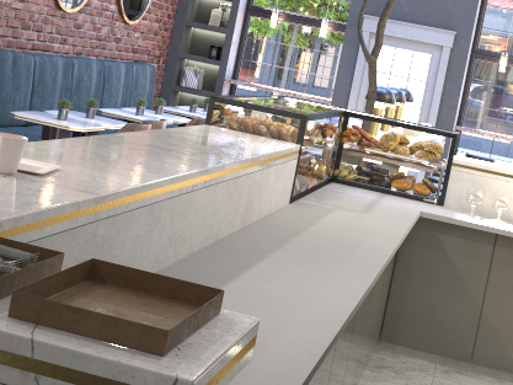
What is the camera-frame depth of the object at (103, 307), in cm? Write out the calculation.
Edge pixels: (17, 288), (196, 331)
Real size parallel to the image plane ≈ 27.6 cm
Size in the image = √((196 - 17)² + (331 - 288)²) = 184 px
Focal length ≈ 1090 px
Depth = focal length · real size / size in the image = 1090 · 27.6 / 184 = 163.5 cm
